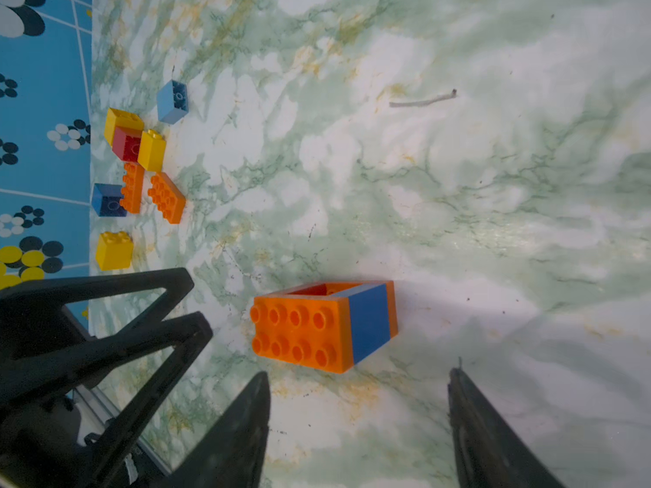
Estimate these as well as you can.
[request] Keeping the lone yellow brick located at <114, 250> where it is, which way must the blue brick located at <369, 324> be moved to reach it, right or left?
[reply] left
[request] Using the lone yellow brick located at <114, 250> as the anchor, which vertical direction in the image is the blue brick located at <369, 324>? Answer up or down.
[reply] down
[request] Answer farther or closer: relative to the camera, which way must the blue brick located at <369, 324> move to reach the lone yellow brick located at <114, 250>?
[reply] farther
